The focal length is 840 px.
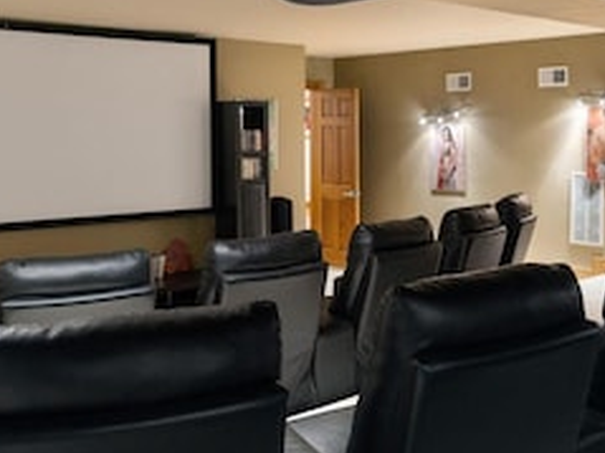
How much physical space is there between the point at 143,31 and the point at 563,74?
13.7 ft

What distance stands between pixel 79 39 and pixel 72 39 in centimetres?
7

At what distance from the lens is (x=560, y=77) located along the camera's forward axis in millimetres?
8359

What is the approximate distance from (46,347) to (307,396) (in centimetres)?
295

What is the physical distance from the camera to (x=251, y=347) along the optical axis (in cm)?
172

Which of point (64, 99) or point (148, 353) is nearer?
point (148, 353)

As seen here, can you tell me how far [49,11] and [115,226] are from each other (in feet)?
6.97

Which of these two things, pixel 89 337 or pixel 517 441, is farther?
pixel 517 441

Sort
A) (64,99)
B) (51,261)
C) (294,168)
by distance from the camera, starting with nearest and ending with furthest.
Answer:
(51,261), (64,99), (294,168)

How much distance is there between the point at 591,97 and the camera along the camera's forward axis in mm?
8080

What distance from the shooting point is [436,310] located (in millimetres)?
1866

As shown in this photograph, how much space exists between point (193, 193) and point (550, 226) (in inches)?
145

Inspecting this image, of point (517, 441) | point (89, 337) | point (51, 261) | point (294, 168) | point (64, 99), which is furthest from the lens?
point (294, 168)

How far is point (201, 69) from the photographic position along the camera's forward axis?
8.66 m

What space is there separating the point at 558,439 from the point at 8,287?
248 cm

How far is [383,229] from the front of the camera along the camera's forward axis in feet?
14.6

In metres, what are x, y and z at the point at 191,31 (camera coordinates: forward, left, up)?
(8.34, 1.04, 1.90)

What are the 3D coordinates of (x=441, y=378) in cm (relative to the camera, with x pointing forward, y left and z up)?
(182, -31, -33)

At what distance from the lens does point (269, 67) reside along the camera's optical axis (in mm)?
9186

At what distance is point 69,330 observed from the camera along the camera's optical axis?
1651 mm

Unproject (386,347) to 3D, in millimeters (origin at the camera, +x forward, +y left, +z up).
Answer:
(1900, -193, -269)

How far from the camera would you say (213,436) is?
1.66 metres

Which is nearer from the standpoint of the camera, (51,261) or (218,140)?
(51,261)
